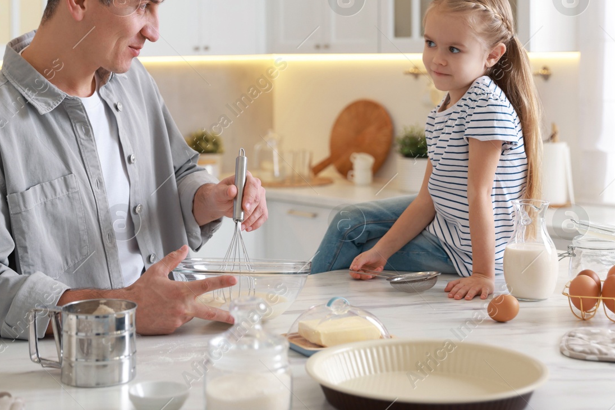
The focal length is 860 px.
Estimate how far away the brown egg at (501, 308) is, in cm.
129.1
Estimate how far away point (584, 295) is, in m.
1.30
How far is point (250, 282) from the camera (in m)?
1.29
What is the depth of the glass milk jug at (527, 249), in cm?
141.7
